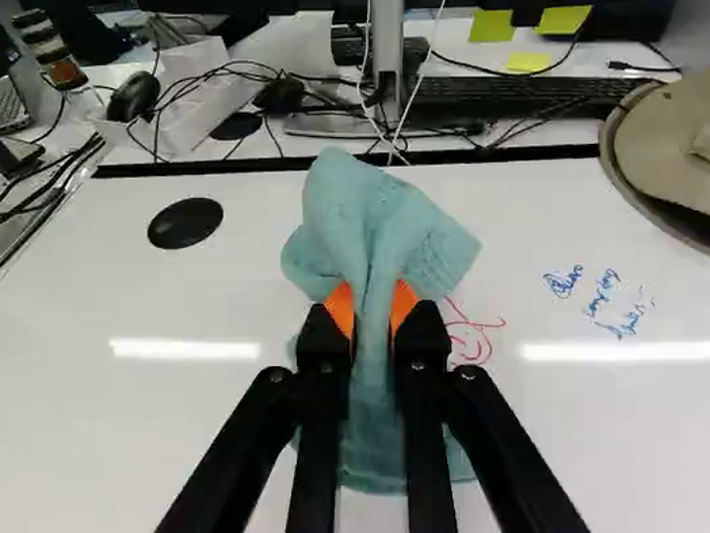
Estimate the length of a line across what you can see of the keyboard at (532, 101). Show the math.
Physical size ≈ 30.5 cm
Edges: (415, 101), (618, 101)
Apparent size = 618 - 415 = 203 px
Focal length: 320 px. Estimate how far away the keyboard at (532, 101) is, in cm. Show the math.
Depth = focal length · physical size / apparent size = 320 · 30.5 / 203 = 48.1 cm
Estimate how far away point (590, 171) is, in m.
0.431
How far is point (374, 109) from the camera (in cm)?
50.0
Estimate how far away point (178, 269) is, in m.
0.348
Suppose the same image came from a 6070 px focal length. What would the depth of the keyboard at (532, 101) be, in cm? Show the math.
Depth = focal length · physical size / apparent size = 6070 · 30.5 / 203 = 912.0 cm
